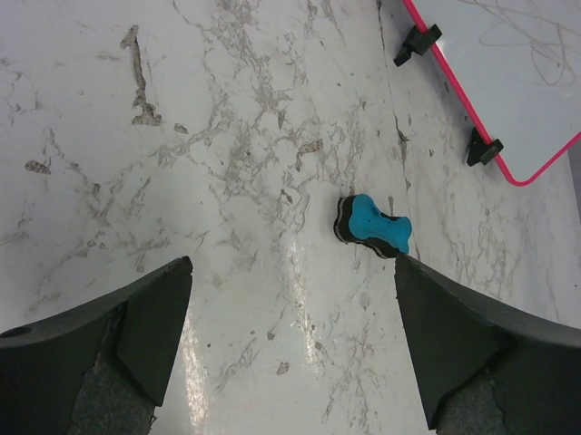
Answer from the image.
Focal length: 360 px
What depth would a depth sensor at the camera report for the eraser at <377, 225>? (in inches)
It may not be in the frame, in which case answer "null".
11.4 inches
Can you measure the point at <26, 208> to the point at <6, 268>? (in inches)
1.2 inches
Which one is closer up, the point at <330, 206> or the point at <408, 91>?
the point at <330, 206>
